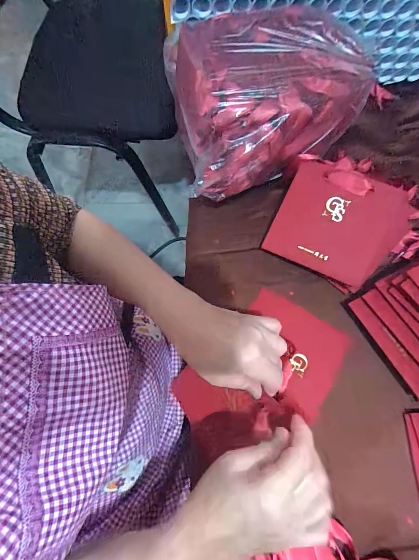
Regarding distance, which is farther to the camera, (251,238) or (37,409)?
(251,238)

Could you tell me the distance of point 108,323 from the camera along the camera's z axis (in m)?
0.28

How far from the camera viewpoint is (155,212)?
102.1 centimetres

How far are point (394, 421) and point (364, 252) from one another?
0.738 ft

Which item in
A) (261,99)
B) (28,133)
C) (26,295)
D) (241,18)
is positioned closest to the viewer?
(26,295)

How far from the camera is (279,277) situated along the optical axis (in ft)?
1.39

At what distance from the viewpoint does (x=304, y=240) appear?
15.96 inches

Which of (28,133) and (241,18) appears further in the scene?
(28,133)

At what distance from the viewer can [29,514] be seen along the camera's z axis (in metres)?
0.19

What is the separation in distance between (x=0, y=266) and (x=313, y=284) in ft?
1.23

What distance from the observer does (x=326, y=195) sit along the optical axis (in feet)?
1.28

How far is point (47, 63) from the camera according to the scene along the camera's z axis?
593 mm

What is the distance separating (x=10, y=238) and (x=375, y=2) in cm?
59.6

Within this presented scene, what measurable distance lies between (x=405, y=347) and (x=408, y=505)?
7.33 inches

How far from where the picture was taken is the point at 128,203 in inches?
40.76

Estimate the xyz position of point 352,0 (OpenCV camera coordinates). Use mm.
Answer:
(215, -420, 411)

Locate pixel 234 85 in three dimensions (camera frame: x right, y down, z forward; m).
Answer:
(0.031, -0.246, 0.348)

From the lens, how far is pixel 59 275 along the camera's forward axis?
0.25 m

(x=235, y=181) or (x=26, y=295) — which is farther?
(x=235, y=181)

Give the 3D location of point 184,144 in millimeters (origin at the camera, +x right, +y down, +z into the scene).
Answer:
(-83, -453, 920)

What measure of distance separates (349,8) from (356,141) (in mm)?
192

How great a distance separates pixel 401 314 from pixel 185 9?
539 millimetres

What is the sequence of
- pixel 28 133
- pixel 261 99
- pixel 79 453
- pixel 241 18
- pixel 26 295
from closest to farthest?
pixel 26 295 < pixel 79 453 < pixel 261 99 < pixel 241 18 < pixel 28 133
